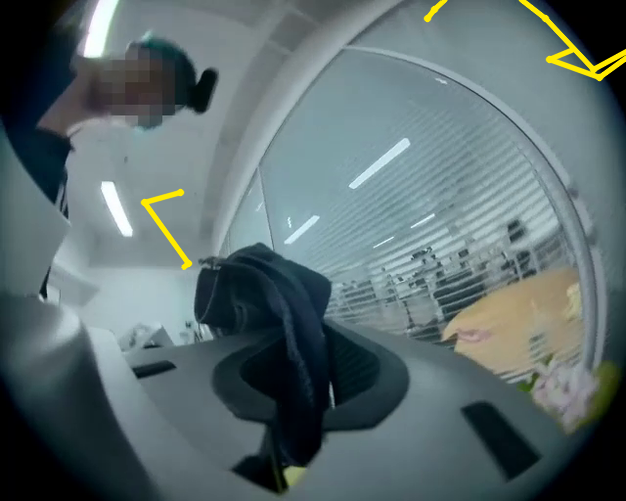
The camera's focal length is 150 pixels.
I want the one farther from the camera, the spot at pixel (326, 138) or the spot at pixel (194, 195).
the spot at pixel (194, 195)

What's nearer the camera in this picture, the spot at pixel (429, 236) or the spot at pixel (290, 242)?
the spot at pixel (429, 236)

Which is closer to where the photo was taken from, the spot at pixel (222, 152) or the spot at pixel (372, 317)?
the spot at pixel (372, 317)

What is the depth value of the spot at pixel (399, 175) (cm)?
35.5 centimetres

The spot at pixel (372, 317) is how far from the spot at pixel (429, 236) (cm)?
28.9 centimetres

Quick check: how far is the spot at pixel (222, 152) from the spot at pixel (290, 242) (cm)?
193.9 centimetres

